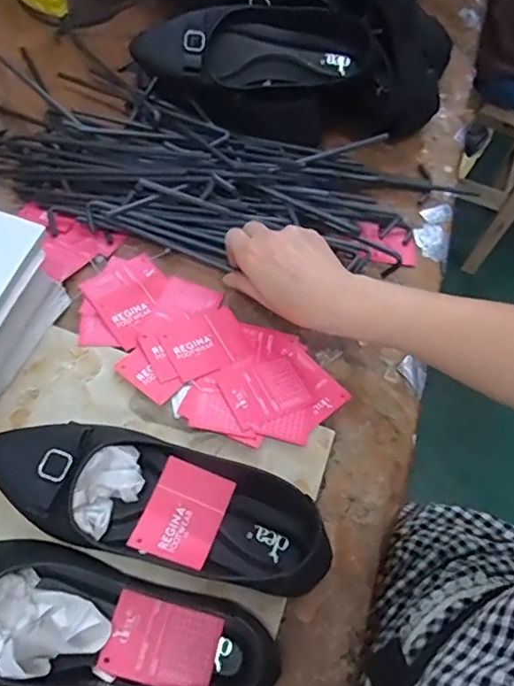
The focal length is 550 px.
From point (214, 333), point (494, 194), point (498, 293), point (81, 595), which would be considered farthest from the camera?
point (498, 293)

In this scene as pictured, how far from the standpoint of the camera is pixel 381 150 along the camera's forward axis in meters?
0.65

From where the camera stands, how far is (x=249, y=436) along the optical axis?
1.453 feet

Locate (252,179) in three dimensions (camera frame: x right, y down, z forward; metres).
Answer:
(-0.004, -0.160, 0.532)

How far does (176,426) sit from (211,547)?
0.10m

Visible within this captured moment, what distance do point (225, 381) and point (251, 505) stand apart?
0.11 metres

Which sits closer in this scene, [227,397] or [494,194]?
[227,397]

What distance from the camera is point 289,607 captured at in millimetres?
403

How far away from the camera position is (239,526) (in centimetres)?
40.8

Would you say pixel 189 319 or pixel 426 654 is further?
pixel 189 319

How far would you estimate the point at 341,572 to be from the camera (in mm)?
418

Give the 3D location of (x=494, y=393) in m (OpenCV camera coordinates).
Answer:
(0.173, 0.037, 0.399)

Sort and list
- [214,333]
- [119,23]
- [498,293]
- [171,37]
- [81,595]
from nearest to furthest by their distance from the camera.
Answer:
1. [81,595]
2. [214,333]
3. [171,37]
4. [119,23]
5. [498,293]

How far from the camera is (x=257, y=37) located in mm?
592

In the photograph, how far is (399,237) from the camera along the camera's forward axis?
1.940 ft

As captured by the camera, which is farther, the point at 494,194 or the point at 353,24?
the point at 494,194

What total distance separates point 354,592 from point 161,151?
0.44 m

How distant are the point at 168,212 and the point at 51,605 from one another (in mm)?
348

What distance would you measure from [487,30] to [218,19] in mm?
624

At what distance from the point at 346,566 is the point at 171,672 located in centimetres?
14.7

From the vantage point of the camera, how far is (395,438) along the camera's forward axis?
1.565ft

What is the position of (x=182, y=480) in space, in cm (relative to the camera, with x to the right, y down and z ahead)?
(-5.7, 10.4, 41.6)

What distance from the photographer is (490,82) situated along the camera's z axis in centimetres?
103.0
